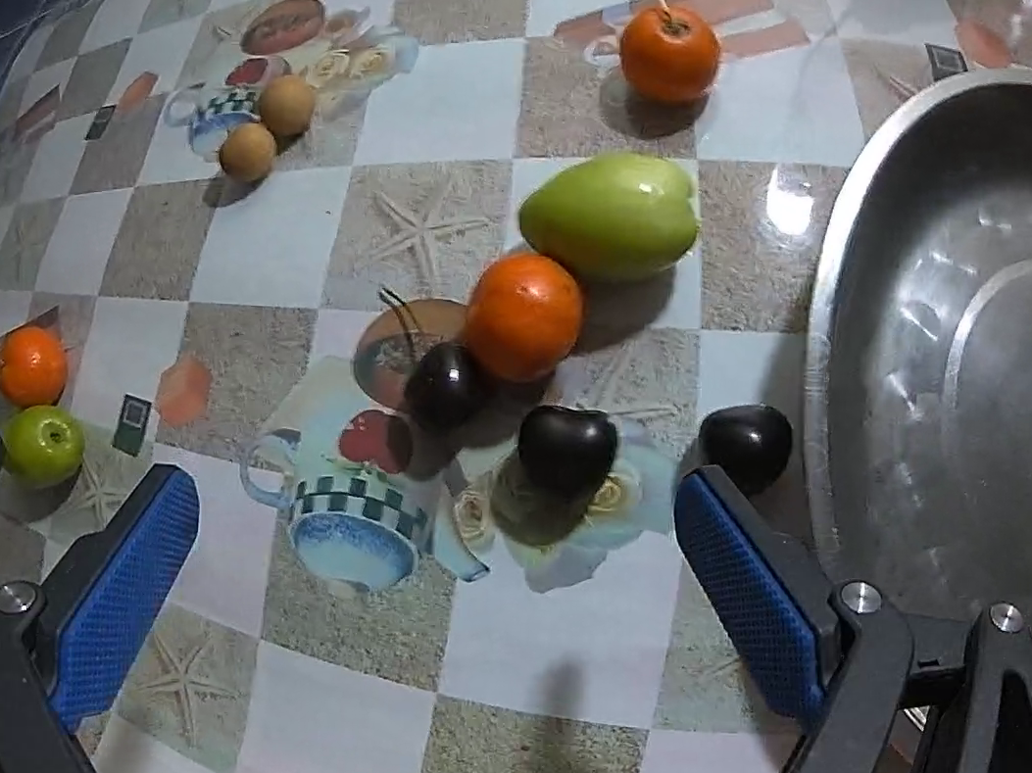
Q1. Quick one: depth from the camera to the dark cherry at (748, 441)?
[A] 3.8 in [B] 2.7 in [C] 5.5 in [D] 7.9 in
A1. C

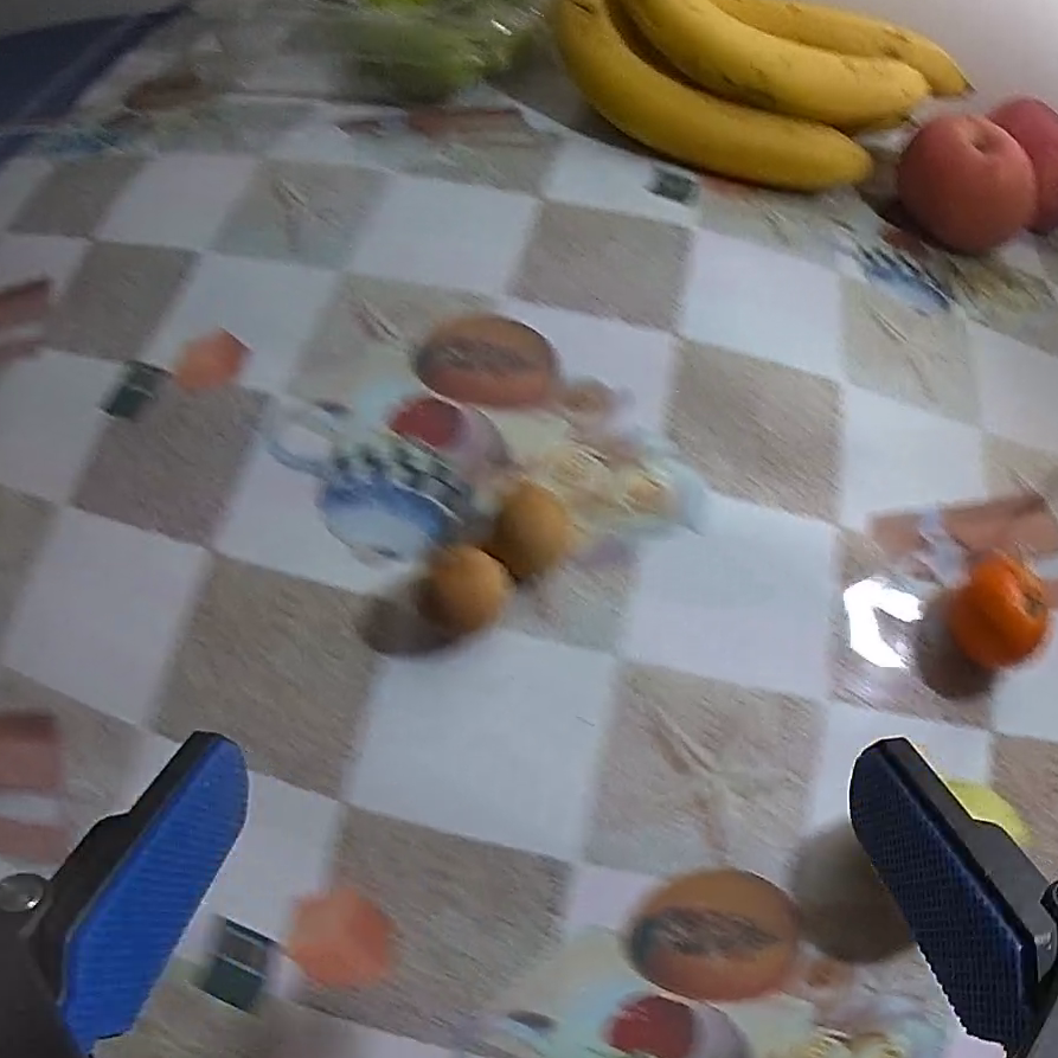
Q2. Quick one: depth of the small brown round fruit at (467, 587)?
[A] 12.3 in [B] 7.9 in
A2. B

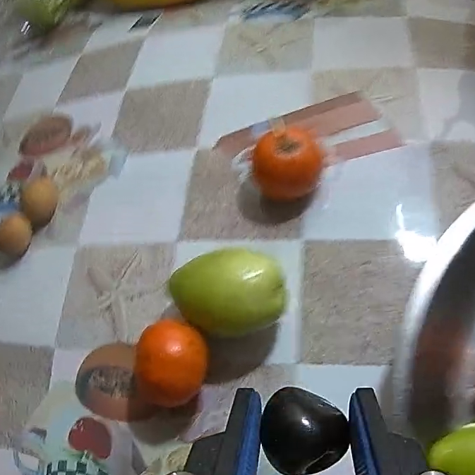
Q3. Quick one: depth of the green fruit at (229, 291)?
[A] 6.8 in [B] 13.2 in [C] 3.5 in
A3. A

